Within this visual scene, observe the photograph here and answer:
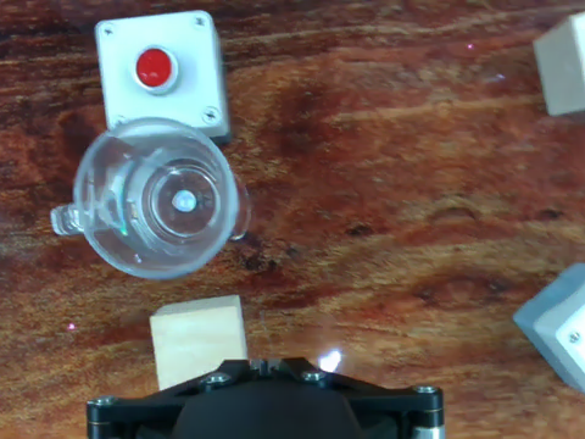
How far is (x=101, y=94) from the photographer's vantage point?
1.434 feet

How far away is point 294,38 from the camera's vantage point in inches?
17.37

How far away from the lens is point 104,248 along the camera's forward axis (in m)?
0.315

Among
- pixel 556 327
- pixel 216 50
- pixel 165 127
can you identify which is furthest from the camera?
pixel 556 327

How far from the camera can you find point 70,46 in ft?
1.429

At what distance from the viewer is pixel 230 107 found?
44.0cm

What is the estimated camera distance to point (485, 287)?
450 millimetres

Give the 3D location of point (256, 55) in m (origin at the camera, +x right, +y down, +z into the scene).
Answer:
(-0.029, -0.131, 0.441)

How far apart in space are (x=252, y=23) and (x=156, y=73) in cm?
12.9

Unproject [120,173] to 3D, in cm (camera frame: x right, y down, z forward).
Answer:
(-10.6, -2.8, 33.6)

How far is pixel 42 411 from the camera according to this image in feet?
1.439

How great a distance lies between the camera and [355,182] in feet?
1.460

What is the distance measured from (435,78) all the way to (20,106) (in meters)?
0.332

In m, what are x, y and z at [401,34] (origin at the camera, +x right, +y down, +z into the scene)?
(0.086, -0.146, 0.444)

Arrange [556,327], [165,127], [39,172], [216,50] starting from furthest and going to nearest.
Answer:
[39,172]
[556,327]
[216,50]
[165,127]

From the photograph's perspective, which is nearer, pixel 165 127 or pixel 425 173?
pixel 165 127

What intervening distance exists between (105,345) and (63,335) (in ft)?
0.113

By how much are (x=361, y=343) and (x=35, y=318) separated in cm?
26.4

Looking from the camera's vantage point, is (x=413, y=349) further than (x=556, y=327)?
Yes

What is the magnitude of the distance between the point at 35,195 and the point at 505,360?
400mm

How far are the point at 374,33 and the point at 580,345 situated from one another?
0.895 ft

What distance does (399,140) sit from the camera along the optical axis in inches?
17.54
